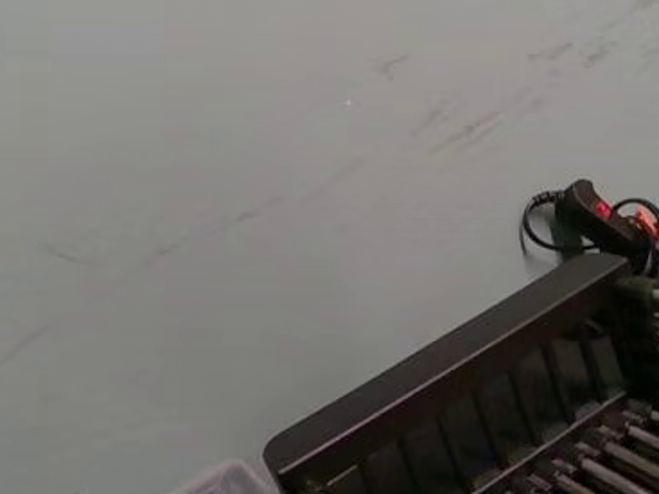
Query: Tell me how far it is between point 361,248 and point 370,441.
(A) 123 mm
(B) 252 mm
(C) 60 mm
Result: (A) 123 mm
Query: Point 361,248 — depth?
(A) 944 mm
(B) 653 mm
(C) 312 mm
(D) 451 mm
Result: (D) 451 mm
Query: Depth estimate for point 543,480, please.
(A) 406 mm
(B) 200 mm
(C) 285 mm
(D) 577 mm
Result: (A) 406 mm
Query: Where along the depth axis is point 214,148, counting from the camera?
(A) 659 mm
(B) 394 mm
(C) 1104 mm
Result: (B) 394 mm
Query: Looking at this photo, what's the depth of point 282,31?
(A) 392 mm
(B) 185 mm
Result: (A) 392 mm
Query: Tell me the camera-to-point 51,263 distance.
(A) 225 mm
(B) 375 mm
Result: (B) 375 mm
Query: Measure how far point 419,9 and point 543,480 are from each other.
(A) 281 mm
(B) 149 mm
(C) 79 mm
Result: (A) 281 mm
